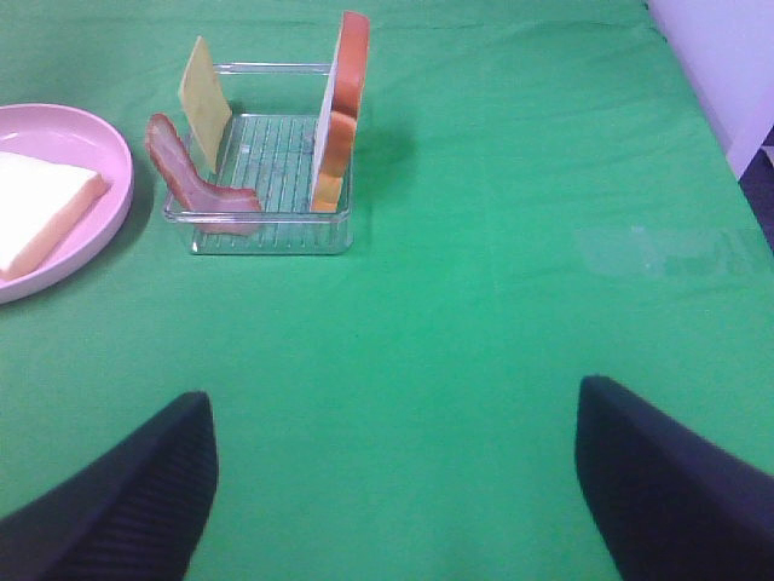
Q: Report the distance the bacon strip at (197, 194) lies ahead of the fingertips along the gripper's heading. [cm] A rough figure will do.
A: Estimated 36 cm.
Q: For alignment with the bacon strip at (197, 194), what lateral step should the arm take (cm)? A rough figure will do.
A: Probably 14 cm left.
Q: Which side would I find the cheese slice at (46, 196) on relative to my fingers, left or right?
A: Left!
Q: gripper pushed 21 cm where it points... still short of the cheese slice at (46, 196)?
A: yep
